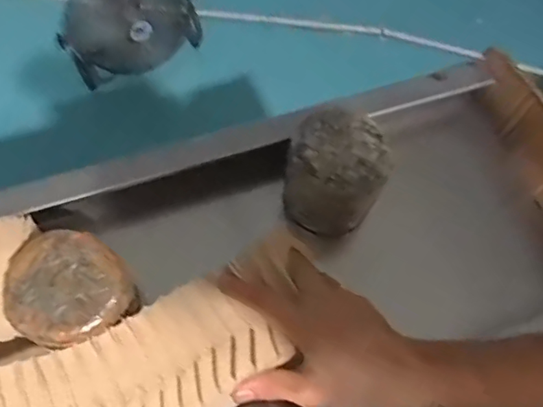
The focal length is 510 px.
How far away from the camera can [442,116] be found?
24.17 inches

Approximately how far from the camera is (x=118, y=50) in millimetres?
1660

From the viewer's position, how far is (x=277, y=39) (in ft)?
6.250

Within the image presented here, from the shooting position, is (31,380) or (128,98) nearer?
(31,380)

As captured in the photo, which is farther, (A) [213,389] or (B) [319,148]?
(B) [319,148]

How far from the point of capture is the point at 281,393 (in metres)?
0.392

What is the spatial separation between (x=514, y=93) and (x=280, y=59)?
57.89 inches

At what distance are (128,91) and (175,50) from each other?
25.5 centimetres

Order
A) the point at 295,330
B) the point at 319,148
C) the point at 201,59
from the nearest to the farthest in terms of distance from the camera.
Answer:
1. the point at 295,330
2. the point at 319,148
3. the point at 201,59

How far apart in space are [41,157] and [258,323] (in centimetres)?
176.9

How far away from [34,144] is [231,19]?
887mm

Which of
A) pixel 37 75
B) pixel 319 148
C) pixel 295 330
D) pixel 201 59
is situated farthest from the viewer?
pixel 201 59

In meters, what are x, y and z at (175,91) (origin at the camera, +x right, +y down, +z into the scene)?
(-0.391, -0.460, 2.073)

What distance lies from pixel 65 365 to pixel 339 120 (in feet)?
1.037

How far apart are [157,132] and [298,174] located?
5.415 ft

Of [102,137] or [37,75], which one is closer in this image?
[37,75]

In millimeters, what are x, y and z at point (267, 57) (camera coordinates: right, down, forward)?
(-14, -563, 1950)

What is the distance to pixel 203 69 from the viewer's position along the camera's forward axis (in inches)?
78.77

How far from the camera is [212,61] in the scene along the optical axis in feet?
6.476

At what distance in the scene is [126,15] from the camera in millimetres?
1600

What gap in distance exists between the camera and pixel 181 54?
1.950 m

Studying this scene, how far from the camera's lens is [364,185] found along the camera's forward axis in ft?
1.499

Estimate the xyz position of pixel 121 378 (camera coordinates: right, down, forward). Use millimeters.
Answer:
(-118, 137, 397)
